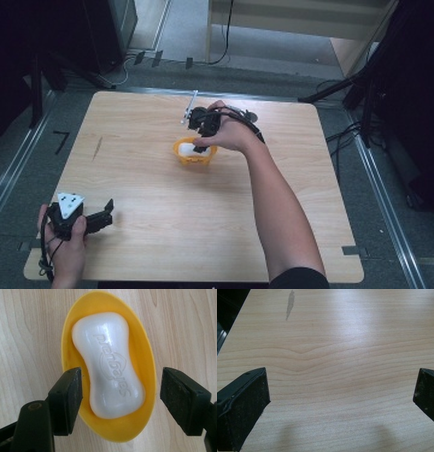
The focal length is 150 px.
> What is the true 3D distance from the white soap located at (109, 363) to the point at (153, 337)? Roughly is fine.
Estimated: 0.09 m.
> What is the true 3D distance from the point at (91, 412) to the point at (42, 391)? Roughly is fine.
Estimated: 0.08 m.
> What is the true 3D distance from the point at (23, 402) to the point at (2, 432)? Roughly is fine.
Estimated: 0.13 m.
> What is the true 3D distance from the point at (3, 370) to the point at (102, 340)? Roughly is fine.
Estimated: 0.13 m.
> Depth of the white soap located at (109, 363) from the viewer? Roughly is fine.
Roughly 0.12 m from the viewpoint.
